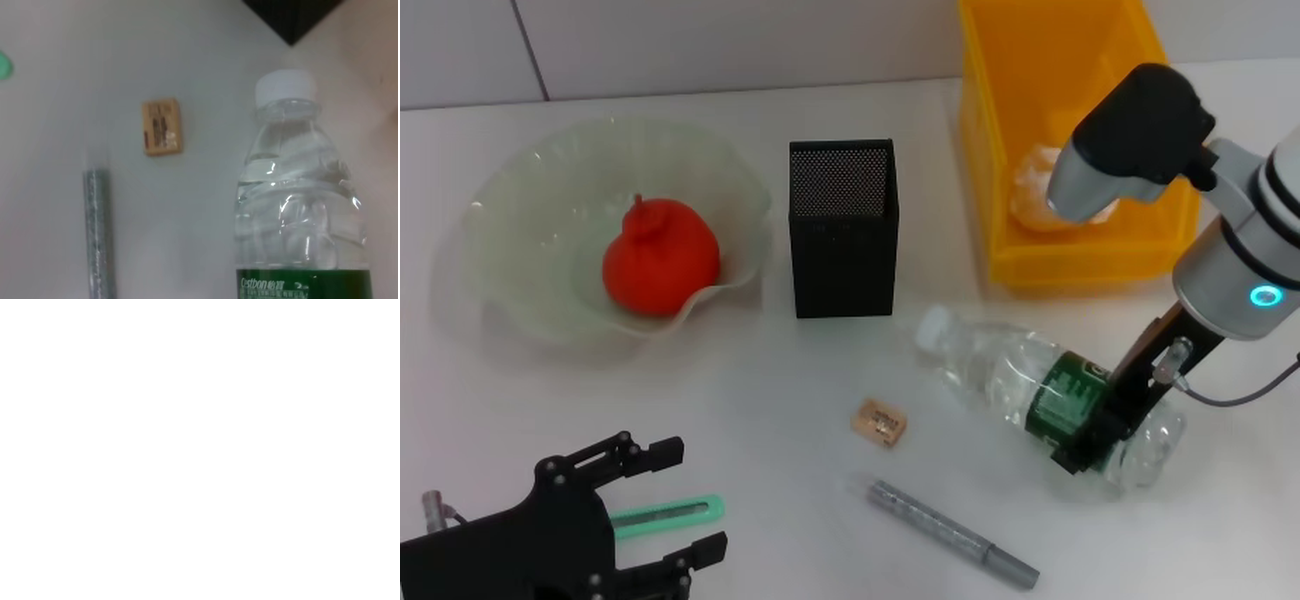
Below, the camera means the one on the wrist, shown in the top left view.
A string stretched from the eraser near (162, 126) to pixel (101, 248) would measure 3.1 inches.
A string stretched from pixel (28, 214) to the grey pen-shaped stick near (100, 231) would measure 2.1 inches.
A string stretched from pixel (69, 37) to pixel (380, 176) would measure 8.4 inches.
A string stretched from pixel (63, 70) to pixel (350, 181) would measure 7.6 inches.
